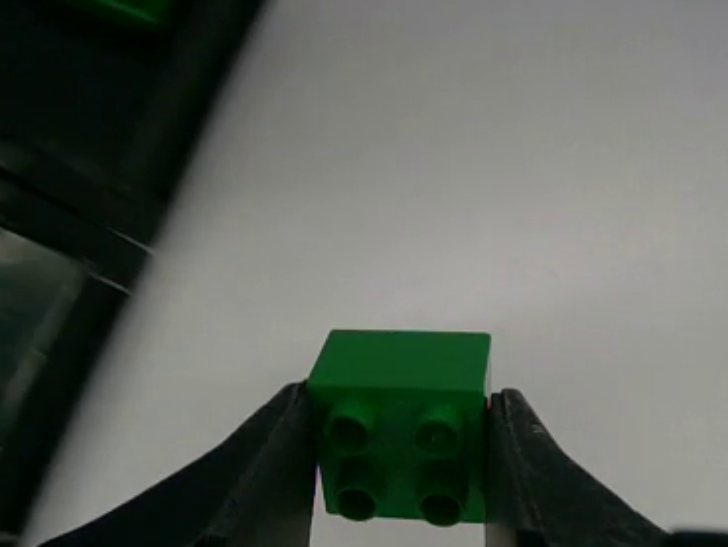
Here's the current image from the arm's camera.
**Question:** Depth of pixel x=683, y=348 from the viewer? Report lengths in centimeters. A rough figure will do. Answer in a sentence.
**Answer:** Pixel x=683, y=348 has a depth from the camera of 36 centimeters.

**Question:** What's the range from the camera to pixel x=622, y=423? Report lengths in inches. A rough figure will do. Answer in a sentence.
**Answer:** Along the camera's viewing axis, pixel x=622, y=423 is 14 inches out.

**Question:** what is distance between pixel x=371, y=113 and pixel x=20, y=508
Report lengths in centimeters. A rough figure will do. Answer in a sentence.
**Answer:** The segment joining pixel x=371, y=113 and pixel x=20, y=508 has a length of 20 centimeters.

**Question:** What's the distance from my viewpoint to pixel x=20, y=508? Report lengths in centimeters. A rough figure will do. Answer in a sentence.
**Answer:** Seen from the camera, pixel x=20, y=508 lies at a depth of 26 centimeters.

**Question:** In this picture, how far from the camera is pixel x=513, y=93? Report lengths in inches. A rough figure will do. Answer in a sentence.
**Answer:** Pixel x=513, y=93 appears at a camera distance of 13 inches.

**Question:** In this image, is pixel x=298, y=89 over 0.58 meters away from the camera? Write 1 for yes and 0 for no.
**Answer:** 0

